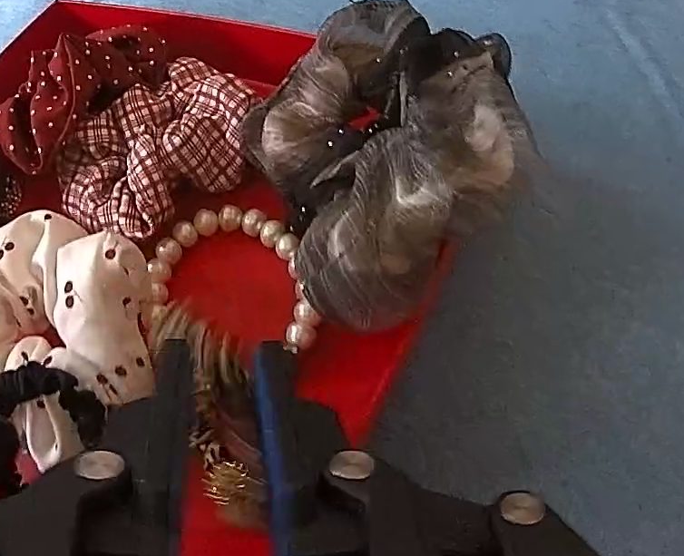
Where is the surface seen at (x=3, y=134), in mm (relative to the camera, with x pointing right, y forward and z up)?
(-131, 184, 55)

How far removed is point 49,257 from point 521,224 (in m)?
0.166

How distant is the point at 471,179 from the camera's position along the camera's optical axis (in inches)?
5.14

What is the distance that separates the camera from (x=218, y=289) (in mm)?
191

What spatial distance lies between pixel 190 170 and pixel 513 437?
143 mm

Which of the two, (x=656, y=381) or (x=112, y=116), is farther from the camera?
(x=112, y=116)

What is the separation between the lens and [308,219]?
17.6 centimetres

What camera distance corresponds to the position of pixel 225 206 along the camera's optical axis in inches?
7.84

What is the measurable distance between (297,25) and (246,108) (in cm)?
9.3

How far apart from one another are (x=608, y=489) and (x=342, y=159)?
0.134m

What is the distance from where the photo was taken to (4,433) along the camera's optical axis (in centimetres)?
10.9

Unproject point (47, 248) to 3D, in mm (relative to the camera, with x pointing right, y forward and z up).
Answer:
(-97, 167, 9)

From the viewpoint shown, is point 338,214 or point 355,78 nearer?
point 338,214

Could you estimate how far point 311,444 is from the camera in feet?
0.297

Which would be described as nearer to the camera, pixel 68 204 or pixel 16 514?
pixel 16 514

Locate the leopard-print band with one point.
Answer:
(217, 402)

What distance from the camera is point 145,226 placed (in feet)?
0.602

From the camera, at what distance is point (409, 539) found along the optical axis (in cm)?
7.1
